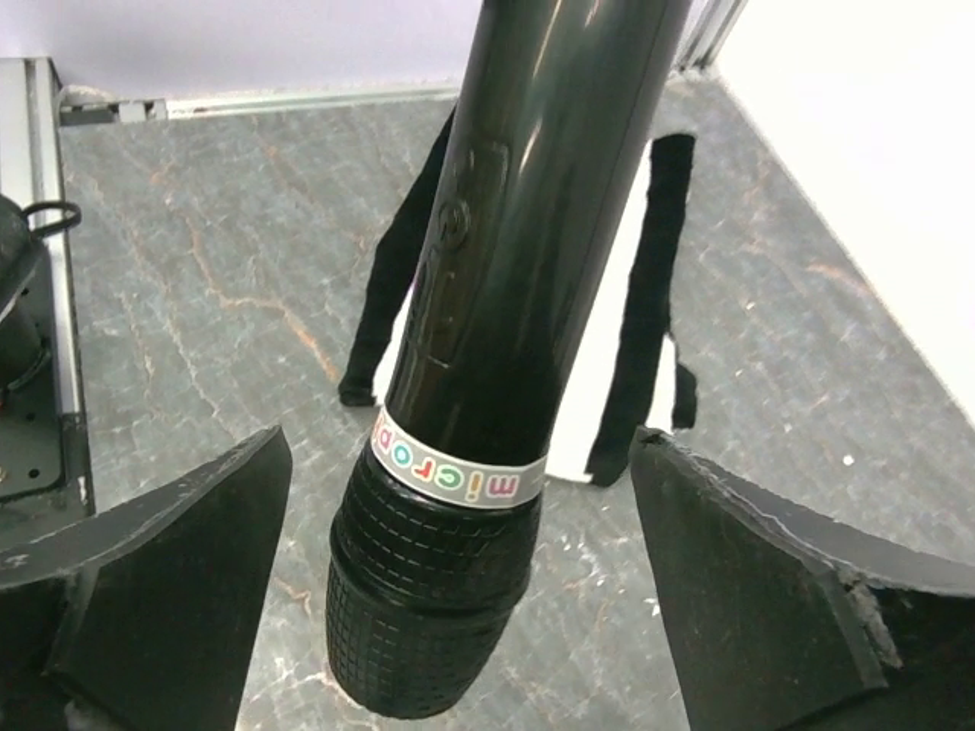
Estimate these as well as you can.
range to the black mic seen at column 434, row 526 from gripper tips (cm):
3
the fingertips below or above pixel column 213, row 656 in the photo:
above
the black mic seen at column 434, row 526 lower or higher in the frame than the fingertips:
lower
